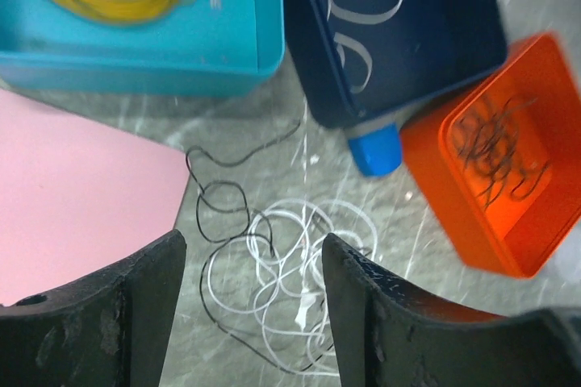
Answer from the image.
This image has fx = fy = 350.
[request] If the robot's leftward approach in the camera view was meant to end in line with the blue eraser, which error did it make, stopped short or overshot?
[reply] overshot
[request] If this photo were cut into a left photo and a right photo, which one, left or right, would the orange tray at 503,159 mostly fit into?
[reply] right
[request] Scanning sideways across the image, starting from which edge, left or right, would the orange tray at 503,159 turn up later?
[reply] left
